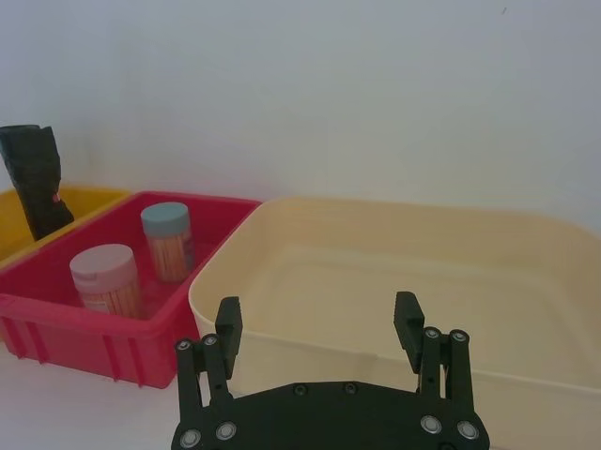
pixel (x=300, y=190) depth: 47.8 cm
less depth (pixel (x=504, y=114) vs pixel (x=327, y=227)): Pixel (x=504, y=114)
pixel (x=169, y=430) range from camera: 26.4 cm
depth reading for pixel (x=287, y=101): 42.7 cm
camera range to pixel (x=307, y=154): 45.2 cm
